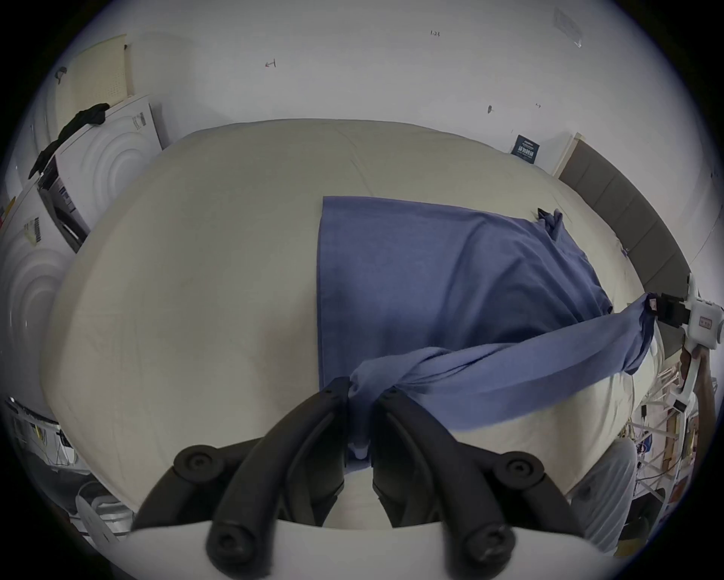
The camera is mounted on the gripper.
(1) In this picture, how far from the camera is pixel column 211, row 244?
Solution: It's about 247 millimetres away.
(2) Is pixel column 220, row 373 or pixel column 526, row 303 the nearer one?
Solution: It looks like pixel column 220, row 373 is nearer.
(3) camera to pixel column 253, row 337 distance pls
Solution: Roughly 191 millimetres.
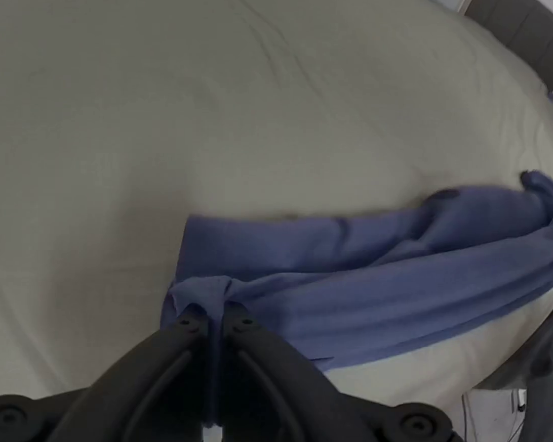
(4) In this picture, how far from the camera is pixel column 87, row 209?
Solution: It's about 159 millimetres away.
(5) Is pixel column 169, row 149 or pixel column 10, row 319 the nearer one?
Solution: It looks like pixel column 10, row 319 is nearer.
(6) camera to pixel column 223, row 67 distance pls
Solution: Roughly 256 millimetres.
